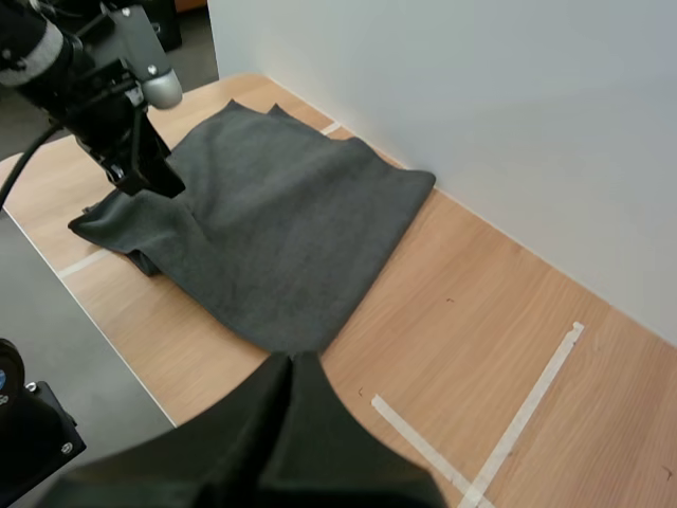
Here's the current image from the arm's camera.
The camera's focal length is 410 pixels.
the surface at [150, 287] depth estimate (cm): 43.9
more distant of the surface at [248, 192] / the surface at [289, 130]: surface at [289, 130]
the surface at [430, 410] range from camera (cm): 39.6
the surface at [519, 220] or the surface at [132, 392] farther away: surface at [132, 392]
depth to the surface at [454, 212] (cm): 57.0
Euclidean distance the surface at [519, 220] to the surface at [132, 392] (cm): 99.6
